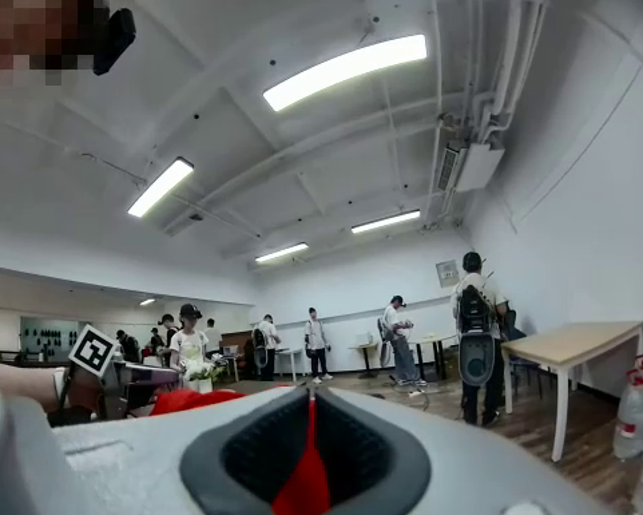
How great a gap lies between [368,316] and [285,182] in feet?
11.09

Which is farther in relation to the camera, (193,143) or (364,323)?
(364,323)

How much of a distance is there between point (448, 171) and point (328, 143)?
5.441 ft

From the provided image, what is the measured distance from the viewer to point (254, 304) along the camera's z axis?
5547 mm

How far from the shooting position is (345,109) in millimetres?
2224

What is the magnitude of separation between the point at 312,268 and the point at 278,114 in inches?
148.43

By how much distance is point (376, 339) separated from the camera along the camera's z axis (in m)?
4.35

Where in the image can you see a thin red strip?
(301, 502)

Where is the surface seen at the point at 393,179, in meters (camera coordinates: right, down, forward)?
(1.252, -1.371, 3.394)

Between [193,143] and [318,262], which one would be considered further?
[318,262]

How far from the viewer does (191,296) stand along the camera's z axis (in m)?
3.80

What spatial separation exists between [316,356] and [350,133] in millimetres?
4380

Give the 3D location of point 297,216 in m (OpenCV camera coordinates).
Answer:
(-0.493, -0.866, 4.175)

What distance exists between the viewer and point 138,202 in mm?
1876

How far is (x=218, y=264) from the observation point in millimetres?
4755

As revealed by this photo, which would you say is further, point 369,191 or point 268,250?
point 268,250

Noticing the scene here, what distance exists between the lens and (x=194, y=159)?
2.54 meters

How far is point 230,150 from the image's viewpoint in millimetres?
2567
